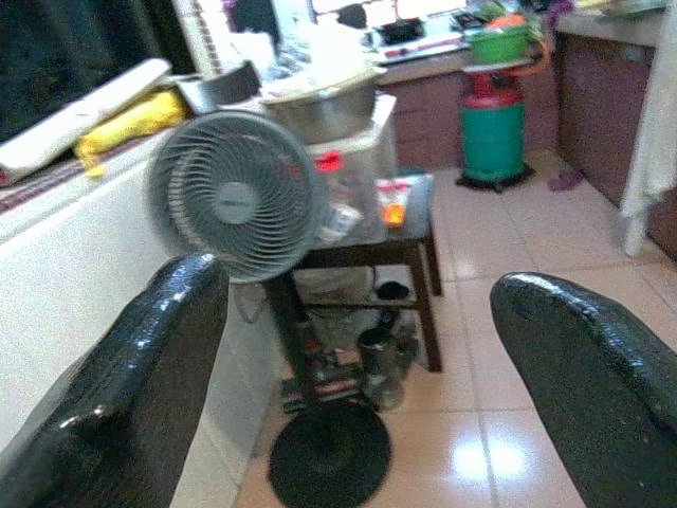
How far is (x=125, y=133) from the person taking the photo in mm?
739

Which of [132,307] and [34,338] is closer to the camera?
[132,307]

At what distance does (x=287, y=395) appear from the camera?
1.190 m

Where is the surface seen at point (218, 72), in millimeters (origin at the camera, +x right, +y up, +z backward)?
(-310, 455, -1071)

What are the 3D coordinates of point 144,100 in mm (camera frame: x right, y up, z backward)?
(-384, 300, -830)

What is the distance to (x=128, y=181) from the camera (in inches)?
28.76

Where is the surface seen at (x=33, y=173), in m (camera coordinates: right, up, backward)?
(-0.436, 0.115, -0.604)

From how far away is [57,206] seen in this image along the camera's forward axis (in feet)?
1.960

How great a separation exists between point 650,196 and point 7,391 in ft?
5.029

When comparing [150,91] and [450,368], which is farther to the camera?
[450,368]

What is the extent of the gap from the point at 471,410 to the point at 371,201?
0.566 metres

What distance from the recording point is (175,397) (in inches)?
2.77

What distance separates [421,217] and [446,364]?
1.421 ft

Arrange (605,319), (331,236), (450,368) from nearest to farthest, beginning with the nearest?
(605,319) → (331,236) → (450,368)

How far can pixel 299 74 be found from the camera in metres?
0.870

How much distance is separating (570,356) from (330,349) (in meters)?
1.170

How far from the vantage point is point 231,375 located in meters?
0.978

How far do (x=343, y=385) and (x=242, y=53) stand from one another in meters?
0.961

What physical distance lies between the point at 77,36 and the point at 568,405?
0.956 metres

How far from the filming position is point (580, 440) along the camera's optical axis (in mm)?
75

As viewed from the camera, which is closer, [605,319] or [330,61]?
[605,319]

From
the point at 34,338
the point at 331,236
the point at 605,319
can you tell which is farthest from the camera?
the point at 331,236

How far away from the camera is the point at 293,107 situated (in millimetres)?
865
